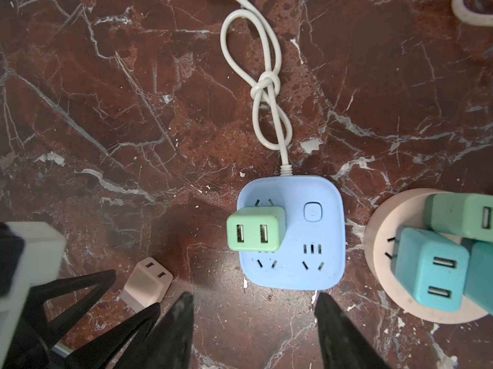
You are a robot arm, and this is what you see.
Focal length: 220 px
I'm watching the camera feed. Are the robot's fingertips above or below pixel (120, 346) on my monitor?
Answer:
above
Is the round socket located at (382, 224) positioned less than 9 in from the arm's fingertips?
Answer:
yes
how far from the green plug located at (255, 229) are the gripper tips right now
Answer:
6.7 cm
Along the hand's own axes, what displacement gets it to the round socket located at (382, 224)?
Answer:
right 11.3 cm, down 2.8 cm, forward 8.5 cm
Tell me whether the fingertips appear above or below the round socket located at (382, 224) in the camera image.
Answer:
below
